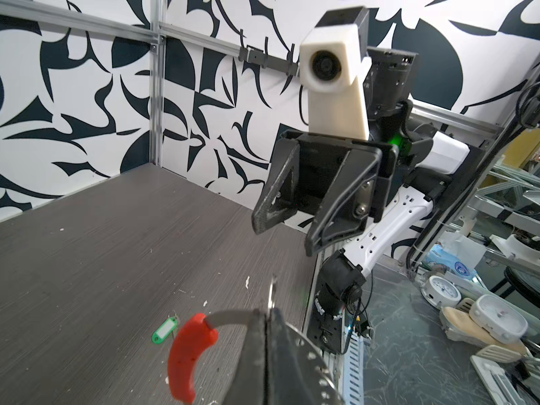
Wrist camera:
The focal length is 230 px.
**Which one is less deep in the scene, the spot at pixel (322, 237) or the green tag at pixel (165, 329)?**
The spot at pixel (322, 237) sits closer.

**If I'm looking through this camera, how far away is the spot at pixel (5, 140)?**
It's about 48.8 cm away.

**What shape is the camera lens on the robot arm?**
The lens is round.

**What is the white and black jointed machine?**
A robot arm

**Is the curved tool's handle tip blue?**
No, the handle tip is red-orange.

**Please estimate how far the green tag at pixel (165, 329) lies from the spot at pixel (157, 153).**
Approximately 69.7 cm.

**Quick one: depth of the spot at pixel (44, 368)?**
That's 33.7 cm.

